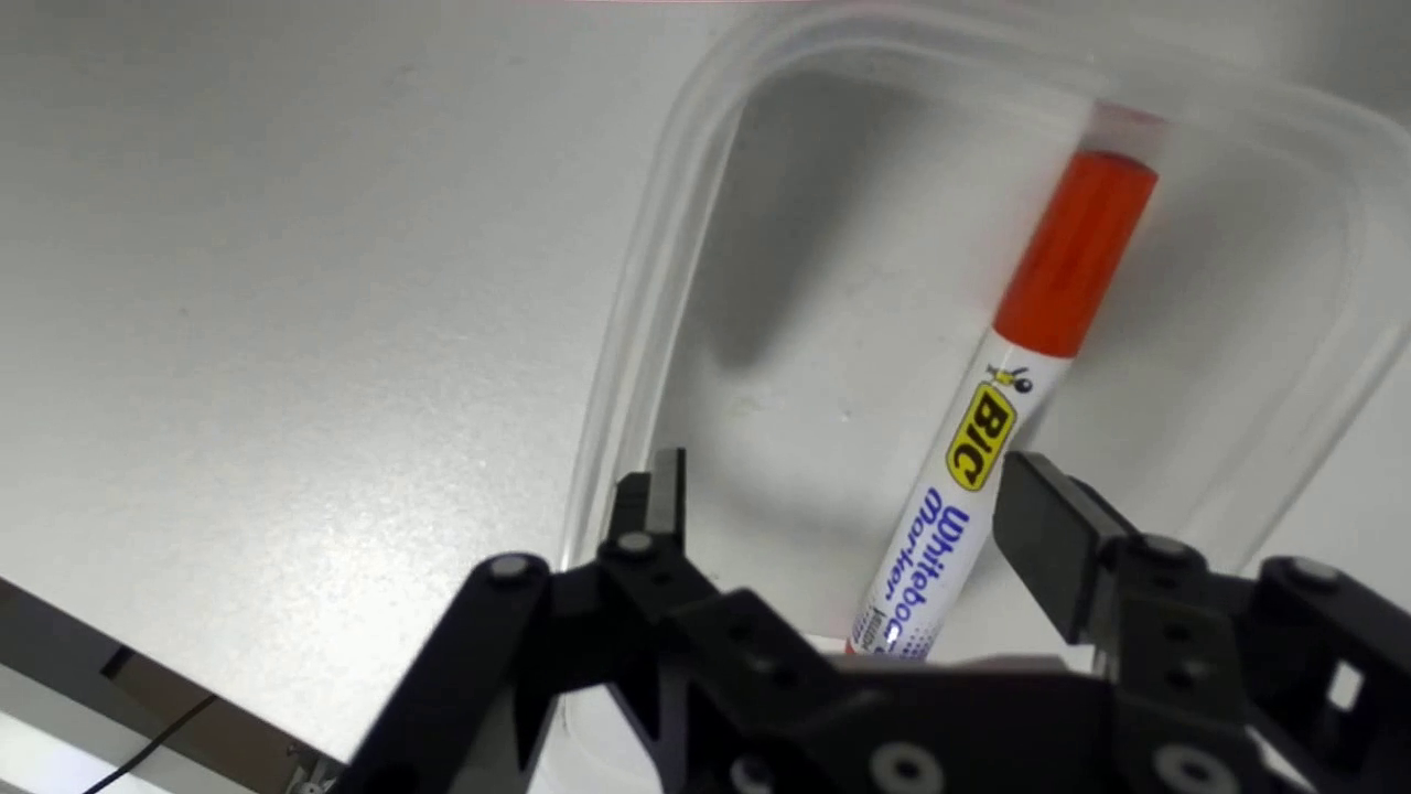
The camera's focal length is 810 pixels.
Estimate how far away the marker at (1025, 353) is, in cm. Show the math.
Actual span ≈ 12.2 cm
Edges: (880, 653), (1122, 155)
Span in the image = √((1122 − 880)² + (653 − 155)²) = 554 px
Depth = focal length × actual span / span in the image = 810 × 12.2 / 554 = 17.8 cm
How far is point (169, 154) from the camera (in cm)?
15.8
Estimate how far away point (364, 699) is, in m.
0.234
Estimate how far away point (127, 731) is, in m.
0.506
